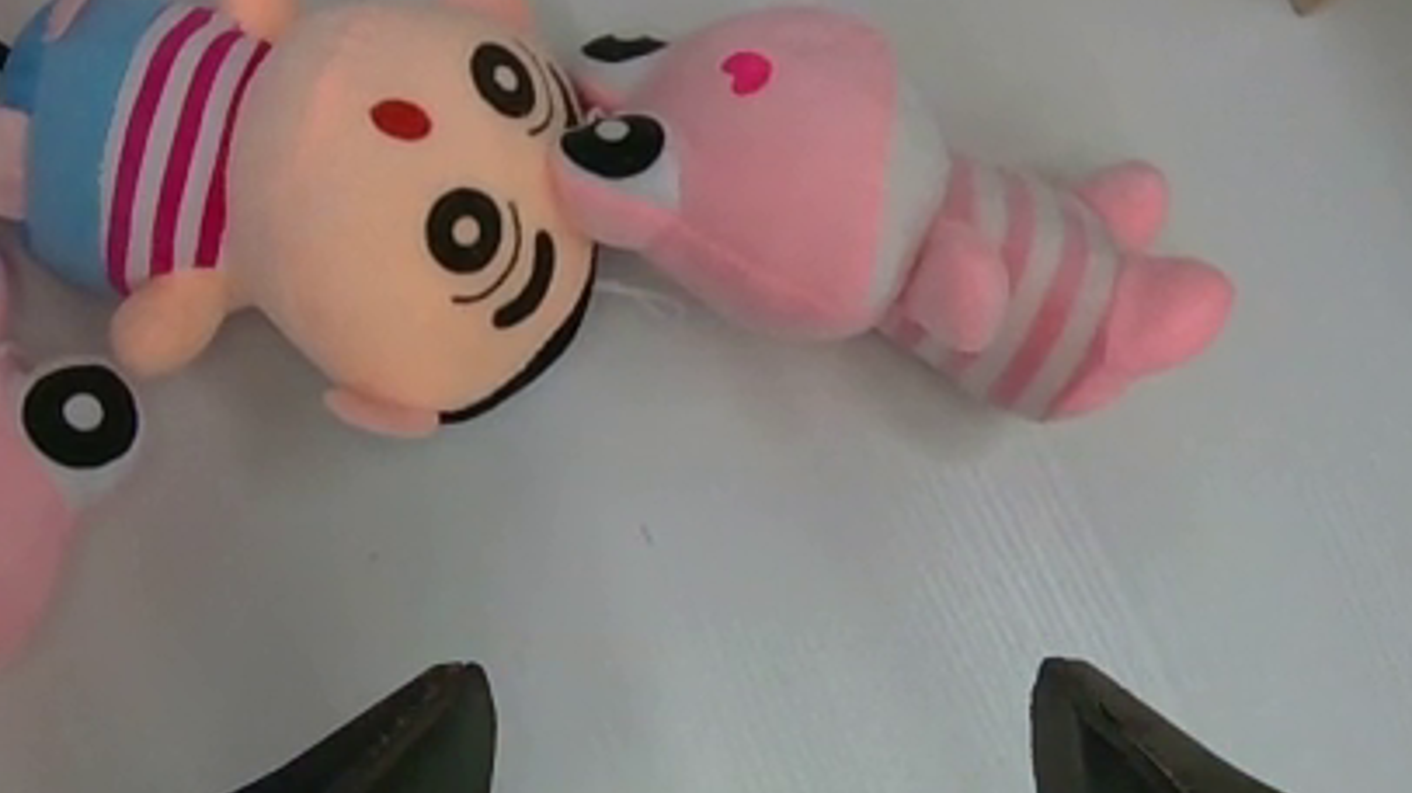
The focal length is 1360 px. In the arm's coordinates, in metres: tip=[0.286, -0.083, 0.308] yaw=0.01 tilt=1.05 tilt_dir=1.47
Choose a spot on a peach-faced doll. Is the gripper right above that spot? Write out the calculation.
Peach-faced doll: pixel (366, 179)
Going straight down, the gripper lands at: (602, 737)
Offset right in the picture ~ -0.070 m
Offset up in the picture ~ 0.141 m
Picture right, in the arm's axes = (cos(yaw), sin(yaw)) = (cos(0.01), sin(0.01)) = (1.000, 0.010)
Picture up, in the arm's axes = (-sin(yaw), cos(yaw)) = (-0.010, 1.000)
Move = offset right * picture right + offset up * picture up = -0.070 * (1.000, 0.010) + 0.141 * (-0.010, 1.000) = (-0.071, 0.140) m
Target = tip + move = (0.286, -0.083) + (-0.071, 0.140) = (0.215, 0.057) m
Distance to move = sqrt((-0.071)**2 + 0.140**2) = 0.157 m
Lined up (within 0.02 m)? 0.157 >= 0.02, so no
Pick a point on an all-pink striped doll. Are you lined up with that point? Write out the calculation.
All-pink striped doll: pixel (892, 206)
Going straight down, the gripper lands at: (602, 737)
Offset right in the picture ~ 0.070 m
Offset up in the picture ~ 0.141 m
Picture right, in the arm's axes = (cos(yaw), sin(yaw)) = (cos(0.01), sin(0.01)) = (1.000, 0.010)
Picture up, in the arm's axes = (-sin(yaw), cos(yaw)) = (-0.010, 1.000)
Move = offset right * picture right + offset up * picture up = 0.070 * (1.000, 0.010) + 0.141 * (-0.010, 1.000) = (0.069, 0.142) m
Target = tip + move = (0.286, -0.083) + (0.069, 0.142) = (0.355, 0.059) m
Distance to move = sqrt(0.069**2 + 0.142**2) = 0.158 m
Lined up (within 0.02 m)? 0.158 >= 0.02, so no
